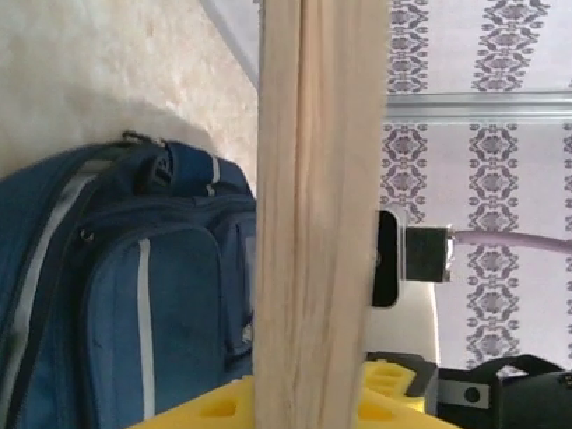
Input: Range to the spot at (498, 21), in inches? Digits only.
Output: 25.8
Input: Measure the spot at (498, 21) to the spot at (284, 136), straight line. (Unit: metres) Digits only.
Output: 0.685
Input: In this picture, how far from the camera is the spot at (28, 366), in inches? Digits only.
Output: 9.6
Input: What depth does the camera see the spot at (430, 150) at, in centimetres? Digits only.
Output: 86.1
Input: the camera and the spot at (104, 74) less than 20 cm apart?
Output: no
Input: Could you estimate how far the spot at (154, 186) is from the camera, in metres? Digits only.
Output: 0.406
